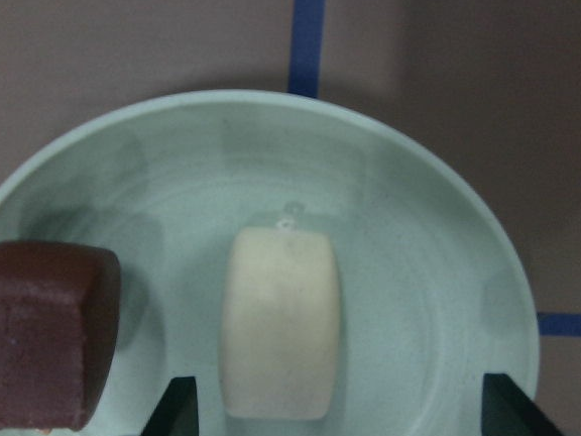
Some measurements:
Q1. depth of pixel (485, 51)
Give it in cm.
A1. ~15.2 cm

Q2. depth of pixel (355, 405)
Give it in cm.
A2. ~18.8 cm

Q3. depth of pixel (151, 392)
Give it in cm.
A3. ~18.5 cm

Q4. depth of pixel (513, 32)
Give it in cm.
A4. ~15.1 cm

Q5. depth of pixel (557, 21)
Give it in cm.
A5. ~15.0 cm

Q6. depth of pixel (150, 238)
Give it in cm.
A6. ~16.7 cm

